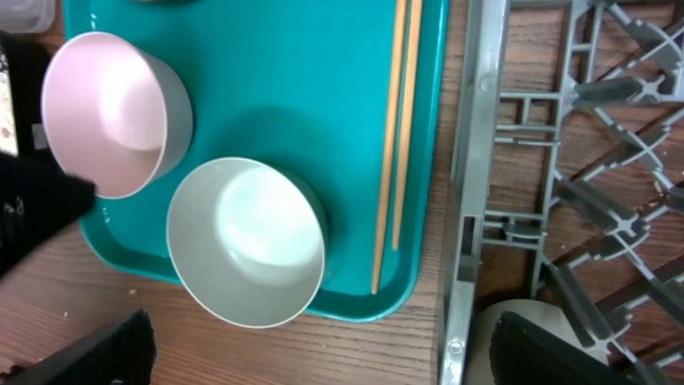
Q: Which object, the surface at (195, 124) or the surface at (567, 14), has more distance to the camera?
A: the surface at (195, 124)
Q: I need the actual distance from the surface at (567, 14) to the chopsticks at (405, 119), not the on-screen one.
A: about 10.4 cm
Q: Based on this photo, what's the distance between the surface at (195, 124) and the surface at (330, 39)?
A: about 12.8 cm
Q: Of the surface at (50, 80) and the surface at (526, 379), which lies nearer to the camera?
A: the surface at (526, 379)
Q: Tell me the distance from the camera to the chopsticks at (405, 119).
A: about 26.1 cm
